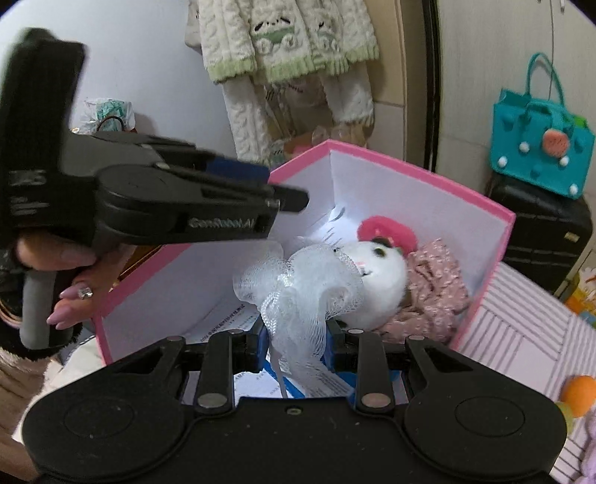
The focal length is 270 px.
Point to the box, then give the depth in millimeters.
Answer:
(410,166), 224 millimeters

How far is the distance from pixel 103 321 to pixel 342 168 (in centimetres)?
27.8

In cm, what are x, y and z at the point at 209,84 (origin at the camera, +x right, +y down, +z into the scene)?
(-40.2, -84.0, 110.7)

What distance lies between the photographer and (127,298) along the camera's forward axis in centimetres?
20.0

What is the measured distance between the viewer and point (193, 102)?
3.646ft

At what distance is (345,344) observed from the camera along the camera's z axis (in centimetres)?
10.3

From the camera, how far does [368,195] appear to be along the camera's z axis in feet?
0.938

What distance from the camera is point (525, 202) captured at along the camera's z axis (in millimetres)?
514

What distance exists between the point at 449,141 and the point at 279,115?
848mm

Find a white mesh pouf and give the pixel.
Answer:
(298, 294)

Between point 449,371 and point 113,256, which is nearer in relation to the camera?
point 449,371

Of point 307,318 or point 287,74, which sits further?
point 287,74

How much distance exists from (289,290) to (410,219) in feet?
0.590

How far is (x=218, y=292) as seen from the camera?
27.4cm

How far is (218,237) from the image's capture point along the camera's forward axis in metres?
0.116

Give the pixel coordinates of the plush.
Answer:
(380,276)

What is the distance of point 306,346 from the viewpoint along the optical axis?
0.422 ft

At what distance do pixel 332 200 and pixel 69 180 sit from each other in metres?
0.294

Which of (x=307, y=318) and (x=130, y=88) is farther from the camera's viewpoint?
(x=130, y=88)

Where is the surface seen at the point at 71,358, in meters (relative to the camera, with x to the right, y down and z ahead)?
(-0.591, 0.267, 0.531)
